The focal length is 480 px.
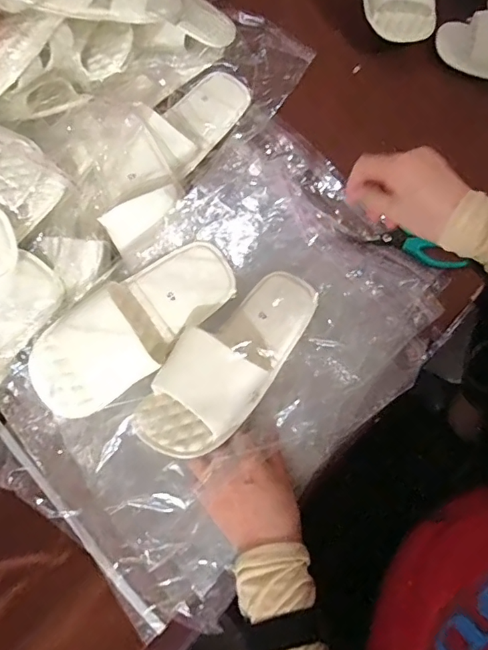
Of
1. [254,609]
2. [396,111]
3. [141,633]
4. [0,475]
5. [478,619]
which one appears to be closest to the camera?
[478,619]

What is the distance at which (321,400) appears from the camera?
48.9cm

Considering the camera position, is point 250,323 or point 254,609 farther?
point 250,323

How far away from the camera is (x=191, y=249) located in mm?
530

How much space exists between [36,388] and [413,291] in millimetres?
391

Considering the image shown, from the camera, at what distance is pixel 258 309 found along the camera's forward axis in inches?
21.01

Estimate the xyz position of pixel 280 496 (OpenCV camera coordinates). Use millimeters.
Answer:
(33, 151, 435)

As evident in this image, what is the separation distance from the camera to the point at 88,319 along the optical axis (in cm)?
48.4

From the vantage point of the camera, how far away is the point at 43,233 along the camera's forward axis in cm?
54.4

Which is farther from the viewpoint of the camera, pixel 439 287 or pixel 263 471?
pixel 439 287

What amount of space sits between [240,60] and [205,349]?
1.414 ft

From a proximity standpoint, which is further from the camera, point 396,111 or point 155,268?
point 396,111

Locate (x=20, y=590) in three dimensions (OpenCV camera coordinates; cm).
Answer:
(-21.2, 25.2, 48.6)

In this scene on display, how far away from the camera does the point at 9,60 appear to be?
18.99 inches

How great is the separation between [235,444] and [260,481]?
0.172 feet

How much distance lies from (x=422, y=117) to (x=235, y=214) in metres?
0.328

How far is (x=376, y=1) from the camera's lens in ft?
2.070

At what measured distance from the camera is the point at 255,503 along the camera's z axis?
42.9cm

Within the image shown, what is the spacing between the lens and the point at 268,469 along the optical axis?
45.1 cm

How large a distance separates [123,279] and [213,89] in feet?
1.000

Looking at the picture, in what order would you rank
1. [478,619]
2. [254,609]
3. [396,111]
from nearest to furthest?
[478,619]
[254,609]
[396,111]

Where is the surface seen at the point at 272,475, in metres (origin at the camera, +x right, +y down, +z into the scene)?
(0.026, 0.136, 0.449)

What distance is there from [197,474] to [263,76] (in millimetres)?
522
